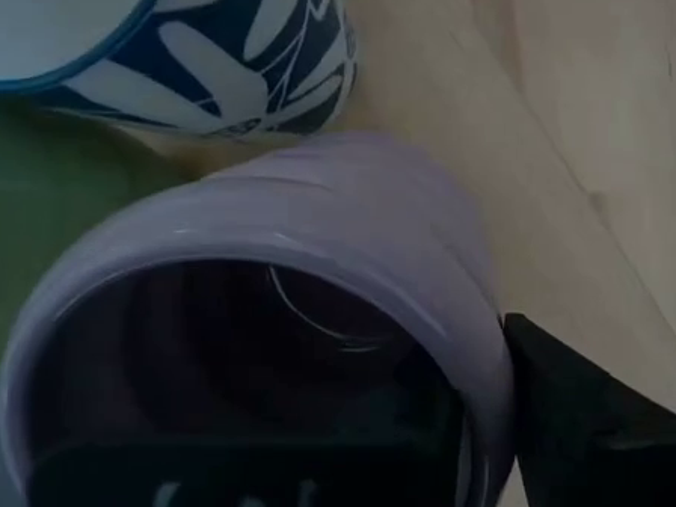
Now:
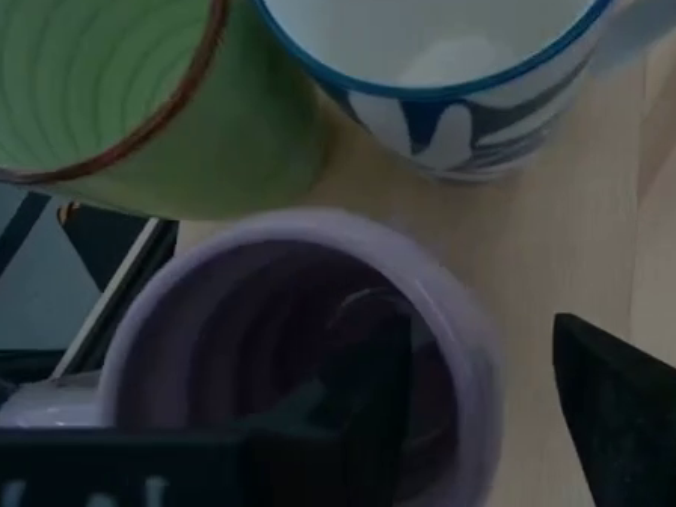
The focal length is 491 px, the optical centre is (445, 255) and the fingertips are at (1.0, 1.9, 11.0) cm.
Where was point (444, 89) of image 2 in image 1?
[130, 17]
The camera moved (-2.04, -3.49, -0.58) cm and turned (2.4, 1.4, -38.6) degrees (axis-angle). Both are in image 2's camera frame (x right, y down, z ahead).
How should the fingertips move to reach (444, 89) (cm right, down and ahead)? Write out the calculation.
In image 1: (130, 17)
Lens distortion: small
Without the rotation = (130, 17) rotated by (-2.4, -1.4, 38.6) degrees = (331, -107)
Parallax in y = -107 - 89 = -196 px
Pixels from centre = -107 - 255 = -362 px
Depth = (focal length · move down - pixels from centre · move ahead) / parallax = (491 · (-3.49) - (-362) · (-0.58)) / (-196) = (-1713.59 - 209.96) / (-196) = -1923.55 / (-196) = 9.8 cm
Right of the camera = (x - centre x) · depth / focal length = (444 - 445) · 9.8 / 491 = 0.0 cm
Down from the camera = (y - centre y) · depth / focal length = (89 - 255) · 9.8 / 491 = -3.3 cm
Offset = (right, down, depth) - fingertips = (0.0, -3.3, 9.8) - (1.0, 1.9, 11.0) = (-1.0, -5.2, -1.2) cm
Is that point where the fingertips would close? no
